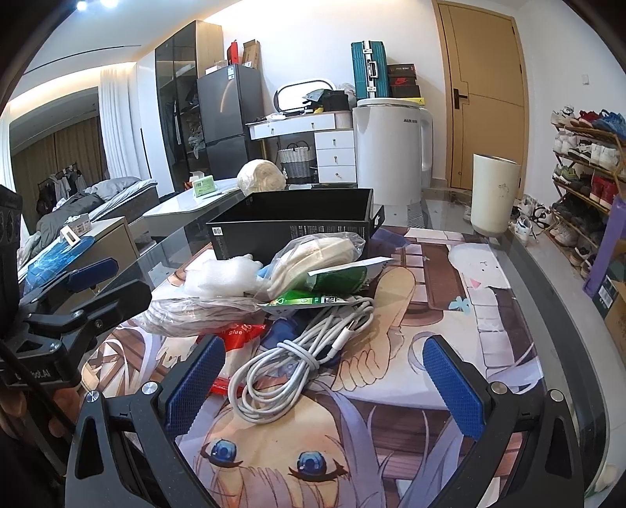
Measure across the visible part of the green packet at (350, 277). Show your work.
Actual span ≈ 6.2 cm
Edge pixels: (305, 288), (381, 271)
Span in pixels = √((381 - 305)² + (288 - 271)²) = 78 px
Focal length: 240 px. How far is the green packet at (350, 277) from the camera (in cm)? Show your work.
Distance = focal length × actual span / span in pixels = 240 × 6.2 / 78 = 19.1 cm
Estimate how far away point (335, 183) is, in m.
2.07
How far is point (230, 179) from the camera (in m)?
1.39
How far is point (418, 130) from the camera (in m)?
0.40
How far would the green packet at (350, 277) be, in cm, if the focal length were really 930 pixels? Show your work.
Distance = focal length × actual span / span in pixels = 930 × 6.2 / 78 = 73.9 cm
